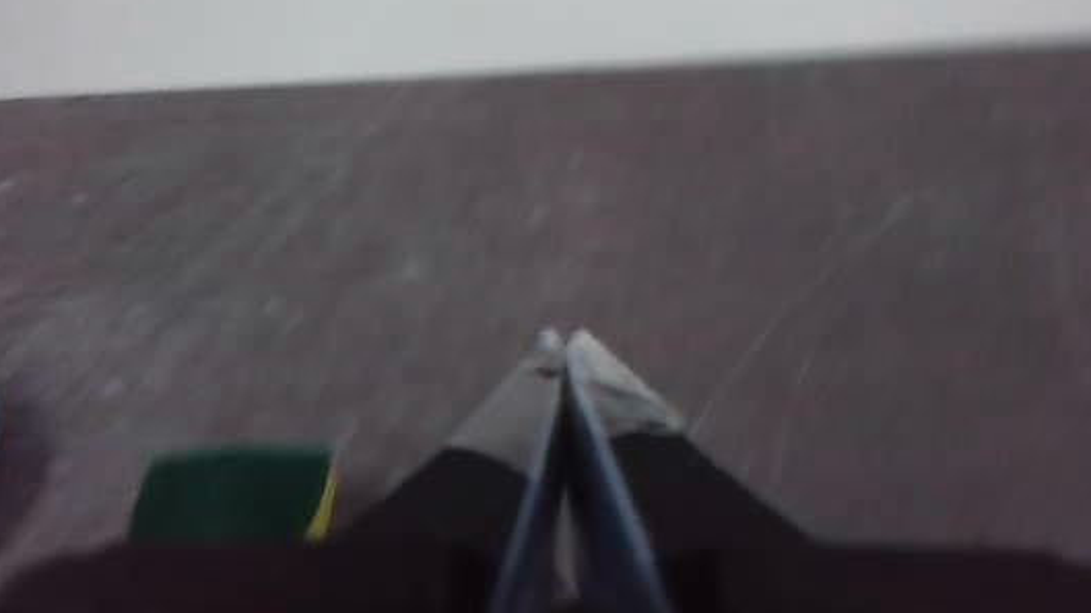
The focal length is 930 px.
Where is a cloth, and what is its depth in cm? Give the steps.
Location: (229, 490)
Edge pixels: (138, 496), (338, 491)
Apparent size = √((338 - 138)² + (496 - 491)²) = 200 px
Physical size ≈ 6.9 cm
Depth = focal length · physical size / apparent size = 930 · 6.9 / 200 = 32.1 cm
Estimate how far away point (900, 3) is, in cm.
74.5
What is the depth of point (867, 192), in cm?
54.0
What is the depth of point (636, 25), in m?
0.778
